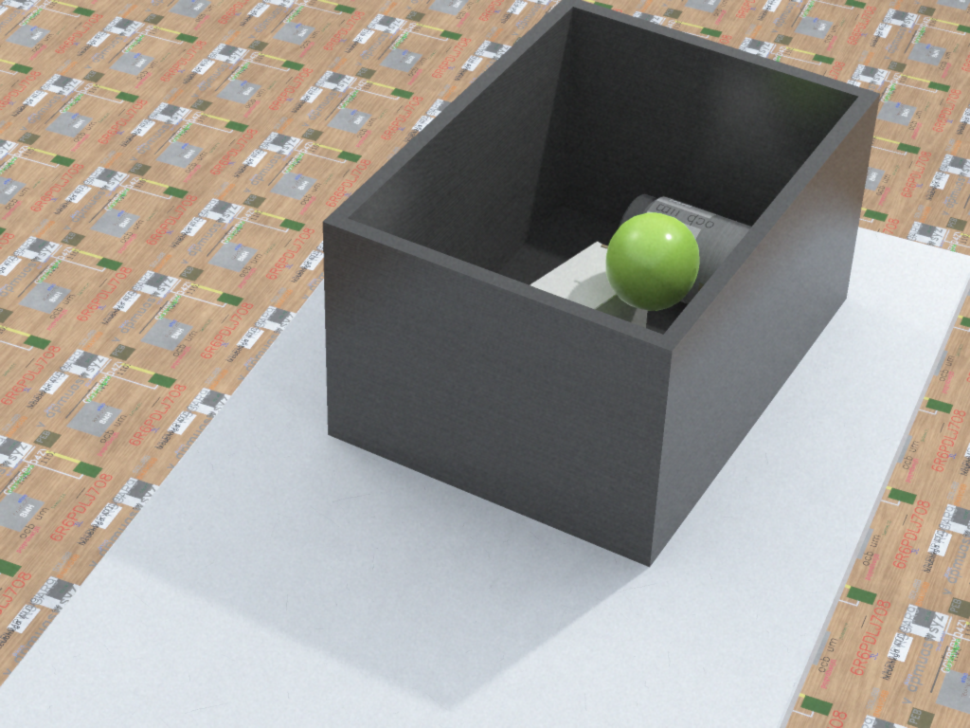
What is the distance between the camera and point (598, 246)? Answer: 6.4 feet
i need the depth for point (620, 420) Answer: 5.5 feet
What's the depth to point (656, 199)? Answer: 6.6 feet
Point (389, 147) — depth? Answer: 11.4 feet
